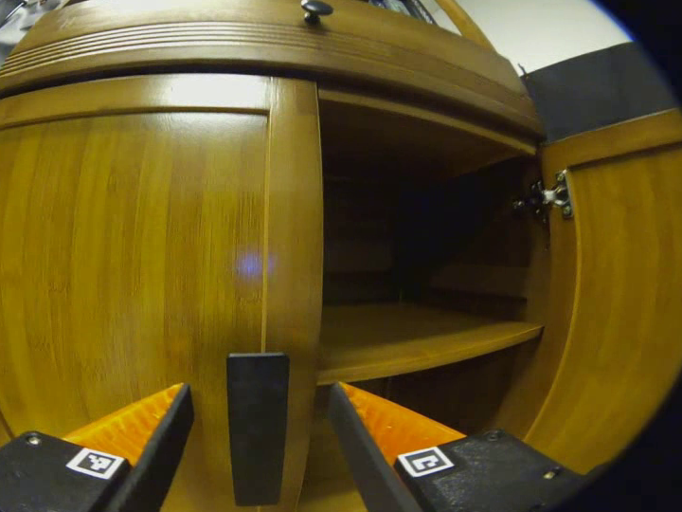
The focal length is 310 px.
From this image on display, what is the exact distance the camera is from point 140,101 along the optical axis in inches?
5.03

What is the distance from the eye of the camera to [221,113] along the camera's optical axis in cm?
14.8

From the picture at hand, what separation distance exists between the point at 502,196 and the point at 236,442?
360 millimetres

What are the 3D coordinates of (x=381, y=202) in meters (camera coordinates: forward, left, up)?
(0.511, -0.072, 0.102)

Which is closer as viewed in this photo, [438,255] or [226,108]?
[226,108]

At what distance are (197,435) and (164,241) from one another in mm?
137

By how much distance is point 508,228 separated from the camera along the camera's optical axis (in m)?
0.31

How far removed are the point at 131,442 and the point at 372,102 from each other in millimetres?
255

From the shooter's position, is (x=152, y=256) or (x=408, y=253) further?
(x=408, y=253)

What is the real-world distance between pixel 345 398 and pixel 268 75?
216 millimetres

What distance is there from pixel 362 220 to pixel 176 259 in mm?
391

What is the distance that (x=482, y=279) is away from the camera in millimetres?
353

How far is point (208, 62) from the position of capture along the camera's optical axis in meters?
0.14

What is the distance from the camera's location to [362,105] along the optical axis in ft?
0.63

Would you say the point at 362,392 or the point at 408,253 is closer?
the point at 362,392

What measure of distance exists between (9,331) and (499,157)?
0.45 metres

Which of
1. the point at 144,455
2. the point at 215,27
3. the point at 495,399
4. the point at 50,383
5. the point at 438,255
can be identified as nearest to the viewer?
the point at 144,455

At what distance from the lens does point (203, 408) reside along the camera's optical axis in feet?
0.47

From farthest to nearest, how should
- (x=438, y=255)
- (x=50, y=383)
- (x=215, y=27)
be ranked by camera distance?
(x=438, y=255) → (x=215, y=27) → (x=50, y=383)

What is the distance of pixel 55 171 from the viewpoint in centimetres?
10.8

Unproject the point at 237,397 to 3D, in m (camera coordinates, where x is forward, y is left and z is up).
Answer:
(0.115, 0.042, -0.072)

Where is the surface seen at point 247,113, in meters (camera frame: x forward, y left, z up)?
(0.154, 0.050, 0.096)

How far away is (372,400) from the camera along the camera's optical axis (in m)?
0.13
